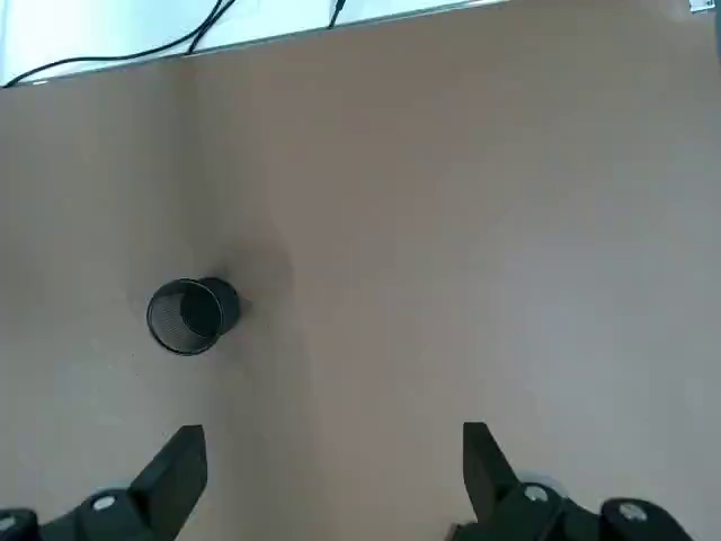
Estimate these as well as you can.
depth to the surface at <310, 100> (cm): 59.3
the surface at <568, 237> camera depth (cm): 60.7
the pen holder at <190, 316> z distance from camera (cm): 59.3
